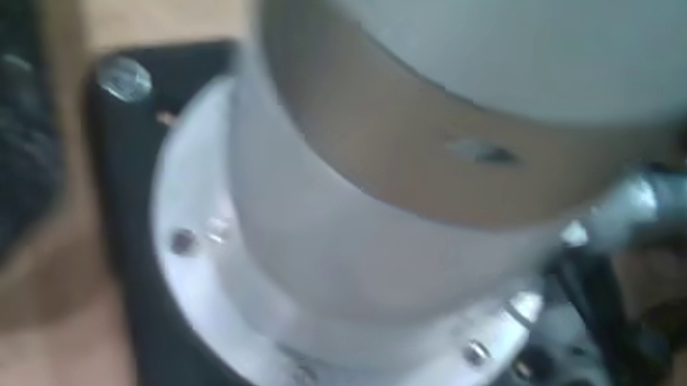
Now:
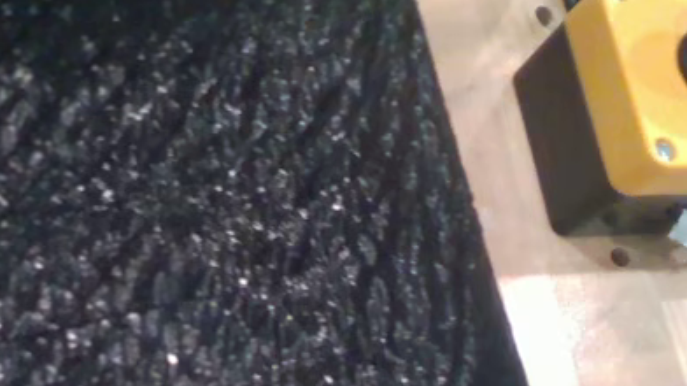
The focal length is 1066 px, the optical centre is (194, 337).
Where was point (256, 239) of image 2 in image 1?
out of view
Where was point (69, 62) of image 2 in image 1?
out of view
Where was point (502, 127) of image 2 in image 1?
out of view
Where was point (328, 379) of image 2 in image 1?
out of view
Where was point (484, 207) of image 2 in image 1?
out of view
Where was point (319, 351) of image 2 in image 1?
out of view
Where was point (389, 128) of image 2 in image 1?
out of view
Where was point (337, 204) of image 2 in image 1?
out of view
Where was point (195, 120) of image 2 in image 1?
out of view
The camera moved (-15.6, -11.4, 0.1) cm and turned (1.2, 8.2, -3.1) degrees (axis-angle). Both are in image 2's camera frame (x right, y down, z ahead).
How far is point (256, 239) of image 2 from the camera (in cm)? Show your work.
Match in image 1: out of view, so can't triangulate
Depth by eye ≈ 25.2 cm
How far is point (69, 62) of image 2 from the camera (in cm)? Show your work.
Match in image 1: out of view, so can't triangulate
Depth by eye ≈ 25.9 cm
